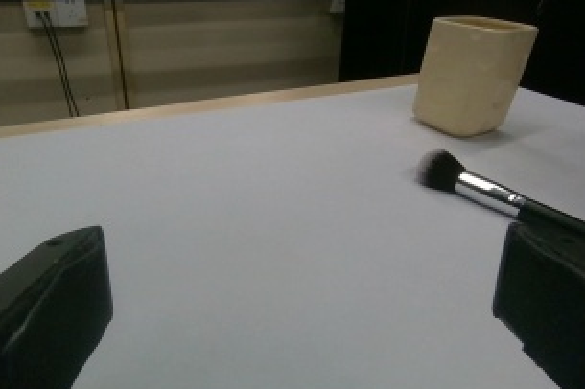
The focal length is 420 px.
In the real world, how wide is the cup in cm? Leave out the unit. 9.8
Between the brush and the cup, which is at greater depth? cup
